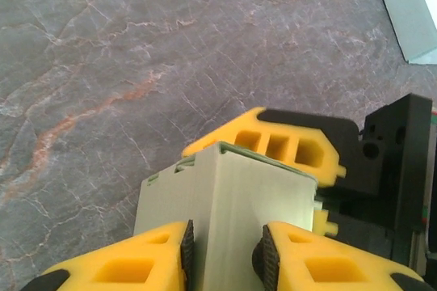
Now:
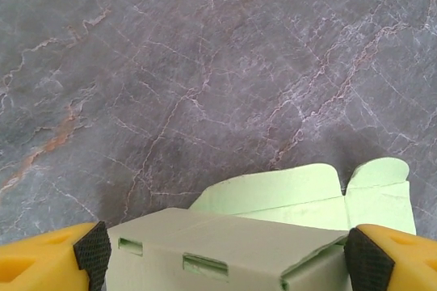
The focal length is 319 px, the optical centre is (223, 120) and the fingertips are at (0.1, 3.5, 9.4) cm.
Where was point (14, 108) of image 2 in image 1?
[110, 59]
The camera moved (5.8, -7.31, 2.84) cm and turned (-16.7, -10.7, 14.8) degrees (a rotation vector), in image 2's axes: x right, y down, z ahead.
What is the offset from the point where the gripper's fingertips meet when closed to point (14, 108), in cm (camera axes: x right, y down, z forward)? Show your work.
Same point in image 1: (110, 59)
Lens distortion: small
Without the rotation = (110, 59) rotated by (16.7, 10.7, -14.8) degrees = (142, -13)
Shift in x = 142 - 14 = 128 px
Pixels from centre = 142 - 223 = -81 px
Depth = (focal length * move right - pixels from centre * move ahead) / shift = (319 * 5.8 - (-81) * 2.84) / 128 = (1850.2 - (-230.04)) / 128 = 2080.24 / 128 = 16.3 cm
Right of the camera = (x - centre x) * depth / focal length = (14 - 223) * 16.3 / 319 = -10.7 cm
Down from the camera = (y - centre y) * depth / focal length = (108 - 120) * 16.3 / 319 = -0.6 cm
Offset = (right, down, depth) - fingertips = (-10.7, -0.6, 16.3) - (0.1, 3.5, 9.4) = (-10.8, -4.1, 6.9) cm
Between the fingers? no
